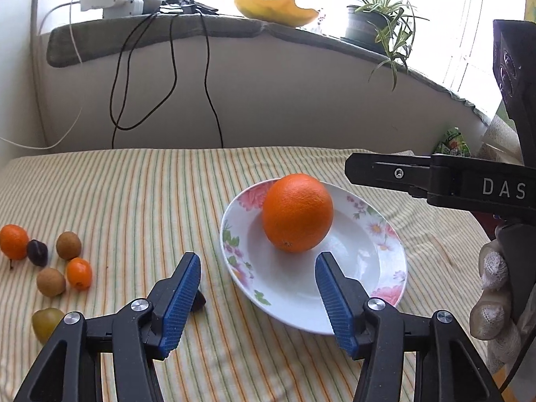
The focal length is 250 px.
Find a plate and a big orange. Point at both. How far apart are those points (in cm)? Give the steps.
Plate: pixel (279, 280), depth ≈ 19.6 cm
Big orange: pixel (297, 214), depth ≈ 19.0 cm
Offset across the image ≈ 5.8 cm
Depth offset = 19.6 - 19.0 = 0.6 cm
Distance = √(offset across the image² + depth offset²) = √(5.8² + 0.6²) = 5.8 cm
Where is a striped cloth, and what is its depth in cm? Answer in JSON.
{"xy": [243, 379], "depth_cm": 13.3}
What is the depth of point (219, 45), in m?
0.376
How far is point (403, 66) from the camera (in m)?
0.485
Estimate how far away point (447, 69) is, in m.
1.346
